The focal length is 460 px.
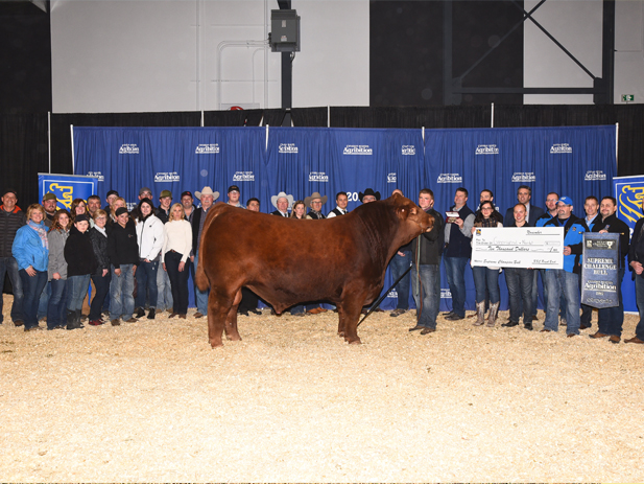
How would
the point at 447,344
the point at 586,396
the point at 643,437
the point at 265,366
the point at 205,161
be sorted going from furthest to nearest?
1. the point at 205,161
2. the point at 447,344
3. the point at 265,366
4. the point at 586,396
5. the point at 643,437

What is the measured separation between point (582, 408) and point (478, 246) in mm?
3105

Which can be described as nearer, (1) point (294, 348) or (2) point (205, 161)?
(1) point (294, 348)

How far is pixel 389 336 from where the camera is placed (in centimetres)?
584

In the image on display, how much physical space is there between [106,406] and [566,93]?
11.0m

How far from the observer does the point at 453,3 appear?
10.8m

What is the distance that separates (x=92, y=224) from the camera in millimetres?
6878

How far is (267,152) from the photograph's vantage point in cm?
847

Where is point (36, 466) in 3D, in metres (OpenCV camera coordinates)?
(-1.61, 1.27, 2.65)

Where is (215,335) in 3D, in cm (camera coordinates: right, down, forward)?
(-116, 101, 504)

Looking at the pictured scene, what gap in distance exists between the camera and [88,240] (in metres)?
6.13

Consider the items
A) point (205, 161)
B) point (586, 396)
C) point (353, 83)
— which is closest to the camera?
point (586, 396)

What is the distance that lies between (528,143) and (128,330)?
7.22 meters

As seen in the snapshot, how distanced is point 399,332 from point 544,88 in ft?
25.1

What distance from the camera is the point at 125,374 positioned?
4.29 m

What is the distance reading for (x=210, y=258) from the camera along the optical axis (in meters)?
4.91

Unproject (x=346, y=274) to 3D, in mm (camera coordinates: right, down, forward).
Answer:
(267, 357, 5068)

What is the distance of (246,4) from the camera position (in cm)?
1120

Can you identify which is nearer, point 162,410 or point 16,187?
point 162,410

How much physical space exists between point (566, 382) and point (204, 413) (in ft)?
10.3

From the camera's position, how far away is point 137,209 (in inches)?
281

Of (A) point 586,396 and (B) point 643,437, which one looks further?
(A) point 586,396

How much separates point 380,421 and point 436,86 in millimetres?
9329
